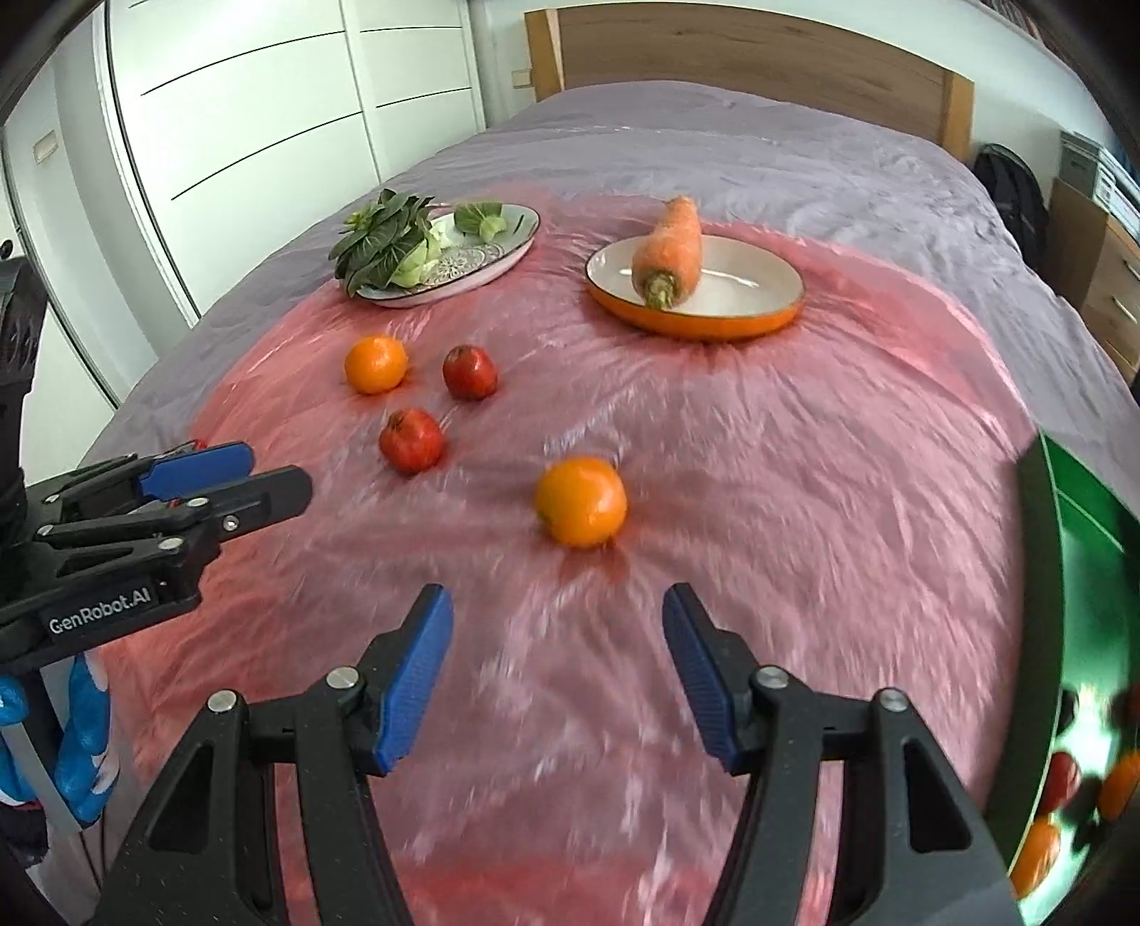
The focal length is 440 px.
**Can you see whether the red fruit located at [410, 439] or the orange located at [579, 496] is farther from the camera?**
the red fruit

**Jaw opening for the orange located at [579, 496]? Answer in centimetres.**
3.6 cm

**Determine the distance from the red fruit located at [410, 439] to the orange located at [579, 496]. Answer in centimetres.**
9.3 cm

